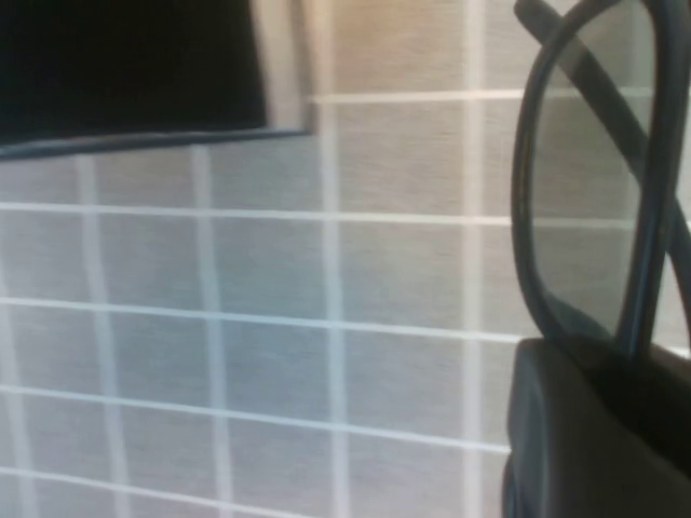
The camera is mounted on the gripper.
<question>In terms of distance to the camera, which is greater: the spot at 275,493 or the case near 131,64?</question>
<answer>I'd go with the spot at 275,493.</answer>
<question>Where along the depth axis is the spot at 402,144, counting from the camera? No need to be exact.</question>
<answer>Maybe 0.22 meters.</answer>
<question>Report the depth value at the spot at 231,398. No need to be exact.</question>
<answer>That's 0.25 meters.</answer>
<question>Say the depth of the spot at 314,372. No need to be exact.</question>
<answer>Looks like 0.24 meters.</answer>
